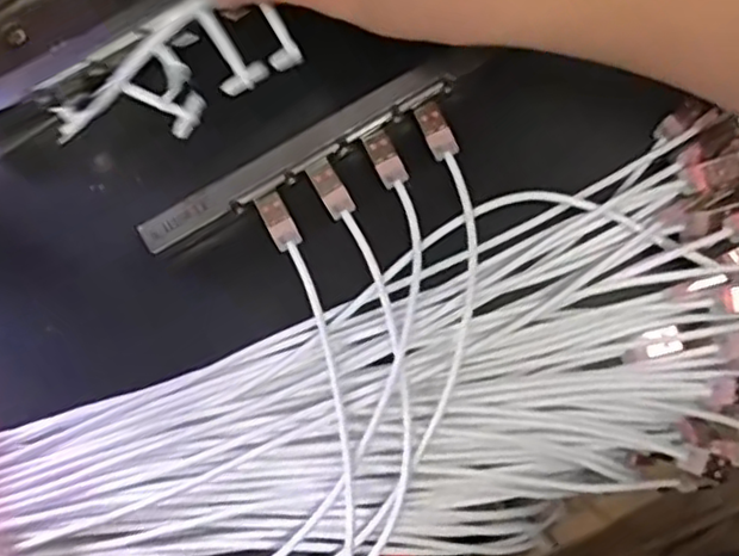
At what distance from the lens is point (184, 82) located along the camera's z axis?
365 millimetres

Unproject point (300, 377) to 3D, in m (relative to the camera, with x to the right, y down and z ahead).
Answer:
(-0.030, 0.044, 0.337)

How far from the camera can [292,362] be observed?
1.119 feet

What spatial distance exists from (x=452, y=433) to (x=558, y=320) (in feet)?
0.236

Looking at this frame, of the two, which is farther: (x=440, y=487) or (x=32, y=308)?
(x=32, y=308)

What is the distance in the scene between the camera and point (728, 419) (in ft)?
1.203

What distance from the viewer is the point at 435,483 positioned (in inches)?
12.98

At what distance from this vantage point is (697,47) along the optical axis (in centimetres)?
30.8

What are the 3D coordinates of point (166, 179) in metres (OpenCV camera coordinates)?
(-0.099, -0.048, 0.372)

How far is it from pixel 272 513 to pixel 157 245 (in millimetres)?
129

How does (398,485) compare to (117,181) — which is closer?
(398,485)

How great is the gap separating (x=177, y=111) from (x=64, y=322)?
115 mm

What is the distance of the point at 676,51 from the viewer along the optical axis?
1.017 feet

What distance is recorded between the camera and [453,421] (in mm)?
328

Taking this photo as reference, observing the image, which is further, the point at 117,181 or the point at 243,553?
the point at 117,181

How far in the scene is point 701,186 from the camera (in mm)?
348

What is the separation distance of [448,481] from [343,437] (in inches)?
2.00

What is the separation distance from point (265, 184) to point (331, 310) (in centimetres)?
6.7

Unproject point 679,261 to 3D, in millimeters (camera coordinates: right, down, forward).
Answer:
(138, -7, 345)

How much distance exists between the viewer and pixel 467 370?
33.5 cm

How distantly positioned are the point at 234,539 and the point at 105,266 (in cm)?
14.3
